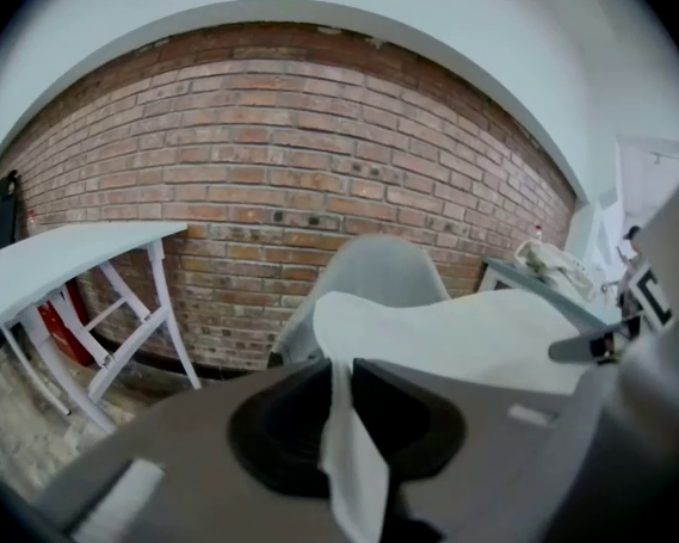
Operator: How far is the spot at pixel (254, 232) from where the picture was taken, in mm? Answer in a sentence.
Robot: That's 518 mm.
Operator: Does the spot at pixel (446, 213) lie farther from the camera than the spot at pixel (204, 191)?
Robot: yes
Operator: Depth to the spot at pixel (371, 284), please. Answer in mm. Answer in a sentence.
Robot: It's 442 mm away.
Operator: Find the depth of the spot at pixel (181, 202). Answer in mm. Tell me briefly.
Robot: Looks like 435 mm.
Operator: What's the camera's distance to the spot at pixel (277, 259), in mm? Tell me briefly.
Robot: 564 mm.
Operator: Compute the depth of the spot at pixel (241, 265) in camera coordinates. Answer in mm. Tell me briefly.
Robot: Somewhere near 548 mm.
Operator: How far apart, point to point, are the spot at pixel (204, 191) and the spot at pixel (371, 284), in mm? Answer in a sentence.
Robot: That's roughly 560 mm.
